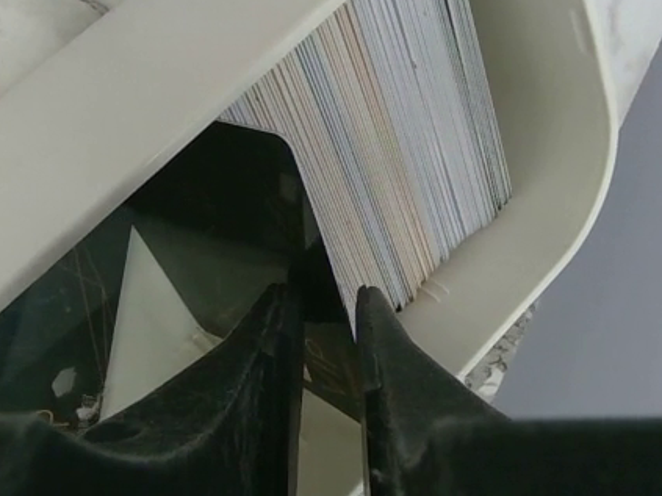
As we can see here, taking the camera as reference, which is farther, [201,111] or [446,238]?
[446,238]

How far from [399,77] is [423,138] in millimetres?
18

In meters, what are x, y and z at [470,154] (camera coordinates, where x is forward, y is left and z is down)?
(0.171, -0.036, -0.024)

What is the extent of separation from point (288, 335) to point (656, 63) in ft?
0.949

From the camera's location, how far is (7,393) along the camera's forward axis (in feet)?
0.591

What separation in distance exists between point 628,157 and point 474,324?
0.212 m

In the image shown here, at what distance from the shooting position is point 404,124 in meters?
0.155

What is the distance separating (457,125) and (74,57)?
9.0cm

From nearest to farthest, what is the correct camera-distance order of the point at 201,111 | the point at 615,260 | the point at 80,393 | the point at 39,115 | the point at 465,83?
the point at 201,111 < the point at 39,115 < the point at 465,83 < the point at 80,393 < the point at 615,260

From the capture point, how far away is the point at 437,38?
15.0 cm

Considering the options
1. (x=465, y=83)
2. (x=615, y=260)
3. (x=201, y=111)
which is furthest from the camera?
(x=615, y=260)

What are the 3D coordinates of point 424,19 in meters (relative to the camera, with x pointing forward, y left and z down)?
(0.145, -0.021, -0.050)

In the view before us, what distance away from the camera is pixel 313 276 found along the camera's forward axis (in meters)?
0.139

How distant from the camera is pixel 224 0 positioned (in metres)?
0.129

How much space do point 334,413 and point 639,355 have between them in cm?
21.1

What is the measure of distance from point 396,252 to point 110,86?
0.079 m

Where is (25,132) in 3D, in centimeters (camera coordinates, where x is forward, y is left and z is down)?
(13.2, 5.9, -2.2)

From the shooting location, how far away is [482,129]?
17.0 centimetres

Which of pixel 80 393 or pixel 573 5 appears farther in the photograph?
pixel 80 393

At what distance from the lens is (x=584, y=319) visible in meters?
0.343

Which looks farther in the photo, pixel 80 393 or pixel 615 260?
pixel 615 260

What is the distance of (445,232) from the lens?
0.582ft

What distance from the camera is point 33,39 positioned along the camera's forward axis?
0.157 metres
